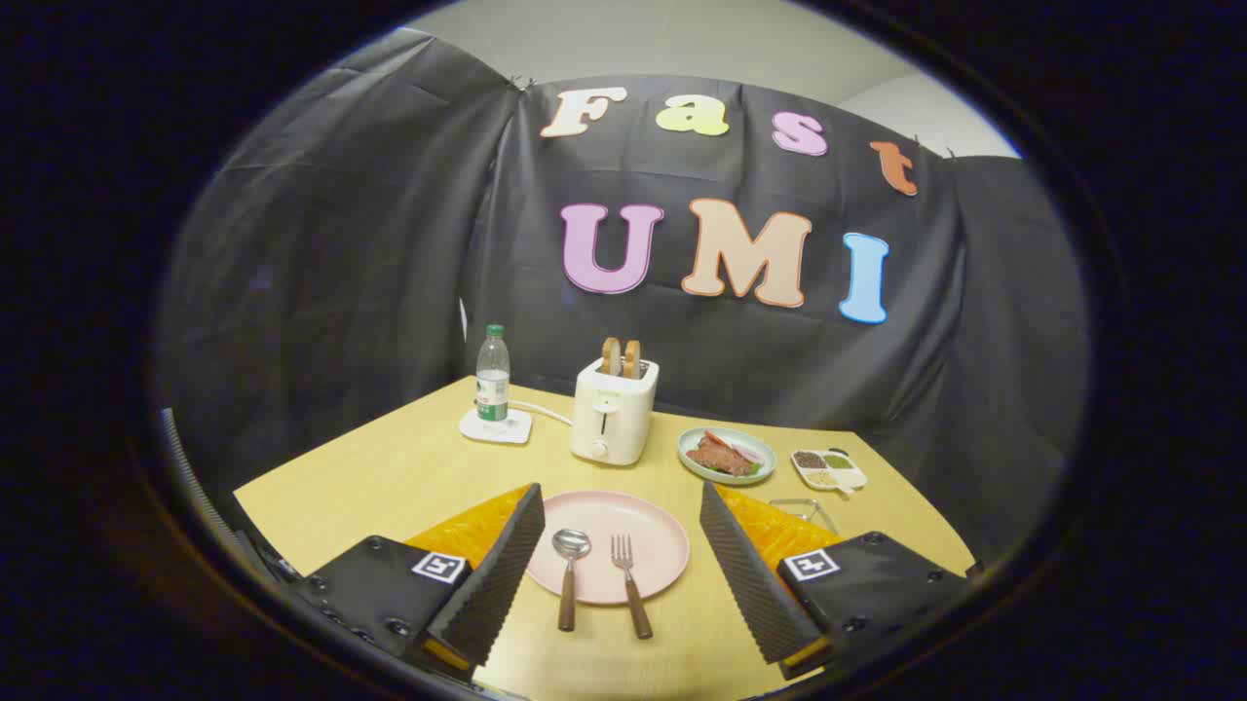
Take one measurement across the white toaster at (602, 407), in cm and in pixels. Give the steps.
True span ≈ 12.5 cm
Opposite edges: (574, 403), (650, 415)
Apparent span = √((650 − 574)² + (415 − 403)²) = 77 px
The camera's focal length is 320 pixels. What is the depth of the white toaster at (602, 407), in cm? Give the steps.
Depth = focal length × true span ÷ apparent span = 320 × 12.5 ÷ 77 = 51.9 cm
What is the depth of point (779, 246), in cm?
78.3
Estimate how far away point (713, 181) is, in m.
0.78
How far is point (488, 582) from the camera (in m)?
0.06
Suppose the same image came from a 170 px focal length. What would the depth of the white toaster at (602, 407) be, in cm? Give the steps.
Depth = focal length × true span ÷ apparent span = 170 × 12.5 ÷ 77 = 27.6 cm
